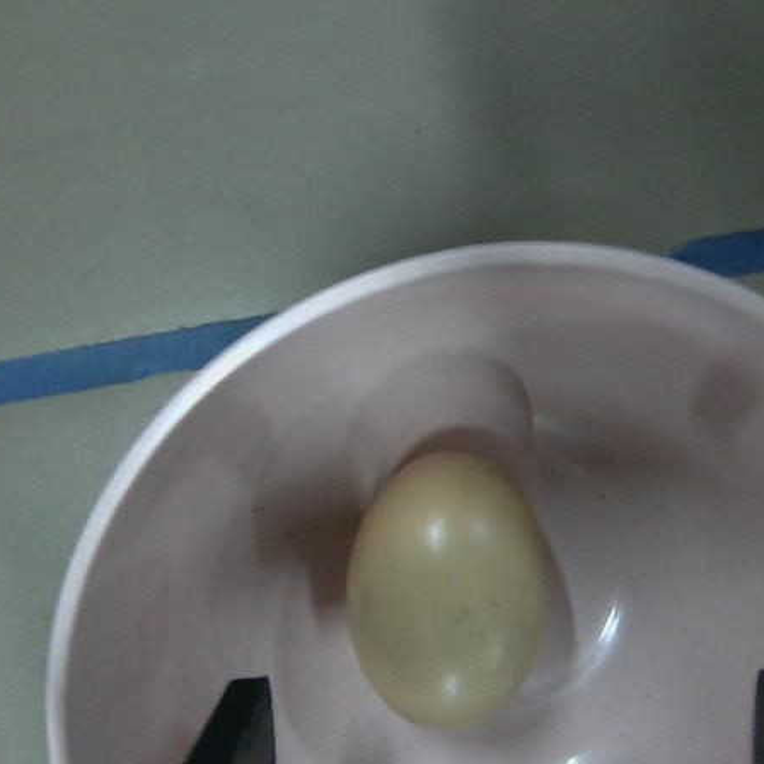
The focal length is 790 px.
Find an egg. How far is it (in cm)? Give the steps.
Pixel: (447, 572)
Endpoints: (439, 727), (455, 452)
Apparent size = √((455 - 439)² + (727 - 452)²) = 275 px
Real size ≈ 5.6 cm
Distance from the camera = focal length · real size / apparent size = 790 · 5.6 / 275 = 16.1 cm
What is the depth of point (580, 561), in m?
0.185
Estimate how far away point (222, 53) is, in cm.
17.4
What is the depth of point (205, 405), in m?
0.117
